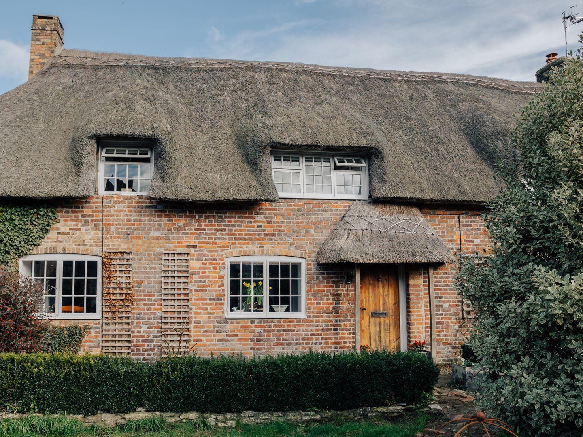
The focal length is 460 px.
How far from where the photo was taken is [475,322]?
6925 mm

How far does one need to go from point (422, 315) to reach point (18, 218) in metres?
8.73

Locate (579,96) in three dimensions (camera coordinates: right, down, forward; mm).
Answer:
(3177, -1353, 5219)

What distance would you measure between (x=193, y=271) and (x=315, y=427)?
14.4ft

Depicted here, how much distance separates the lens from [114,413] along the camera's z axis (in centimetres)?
637

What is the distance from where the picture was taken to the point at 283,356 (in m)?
6.93

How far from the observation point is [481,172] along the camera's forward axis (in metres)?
10.8

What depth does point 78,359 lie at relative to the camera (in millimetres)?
6478

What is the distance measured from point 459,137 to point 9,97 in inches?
429

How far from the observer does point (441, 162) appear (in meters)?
10.9

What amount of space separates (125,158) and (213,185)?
2118mm

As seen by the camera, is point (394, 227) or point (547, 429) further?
point (394, 227)

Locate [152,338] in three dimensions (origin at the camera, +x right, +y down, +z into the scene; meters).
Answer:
(-2.81, 2.43, 9.22)

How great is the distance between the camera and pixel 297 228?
10.0m

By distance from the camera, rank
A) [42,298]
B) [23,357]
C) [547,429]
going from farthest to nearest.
1. [42,298]
2. [23,357]
3. [547,429]

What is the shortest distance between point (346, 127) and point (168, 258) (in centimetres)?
480

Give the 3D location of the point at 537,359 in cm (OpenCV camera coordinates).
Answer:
(256, 147, 489)

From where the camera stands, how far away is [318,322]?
9.84 meters

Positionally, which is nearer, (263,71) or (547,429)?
(547,429)

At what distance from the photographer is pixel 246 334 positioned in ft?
31.3

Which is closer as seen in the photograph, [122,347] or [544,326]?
[544,326]

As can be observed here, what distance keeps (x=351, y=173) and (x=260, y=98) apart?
2837 millimetres

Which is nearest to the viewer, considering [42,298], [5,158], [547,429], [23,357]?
[547,429]
